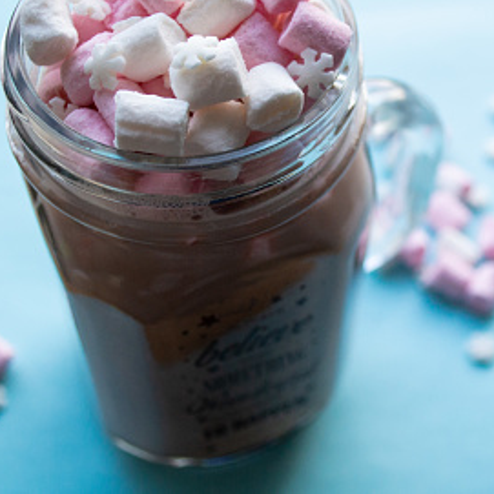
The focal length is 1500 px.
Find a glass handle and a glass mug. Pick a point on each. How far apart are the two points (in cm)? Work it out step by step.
Glass handle: at (400, 164), depth: about 42.4 cm
Glass mug: at (217, 252), depth: about 31.5 cm
Difference in the image plane: about 5.0 cm
Depth difference = 42.4 - 31.5 = 10.9 cm
Straight-line distance = sqrt(difference in the image plane^2 + depth difference^2) = sqrt(5.0^2 + 10.9^2) = 12.0 cm
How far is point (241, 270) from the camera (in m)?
0.320
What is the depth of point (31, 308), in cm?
43.4
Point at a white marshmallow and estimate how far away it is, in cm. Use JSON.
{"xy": [46, 26], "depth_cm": 29.8}
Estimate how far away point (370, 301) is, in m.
0.440
